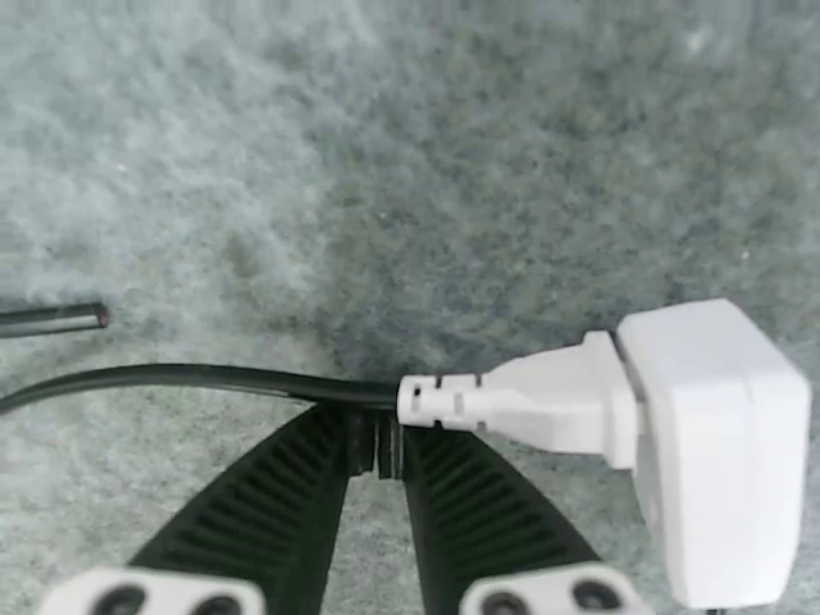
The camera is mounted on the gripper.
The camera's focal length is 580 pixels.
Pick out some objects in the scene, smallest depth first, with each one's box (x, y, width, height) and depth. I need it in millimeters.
white power adapter: [398, 300, 413, 309]; 85 mm
dark metal rod: [0, 302, 110, 36]; 109 mm

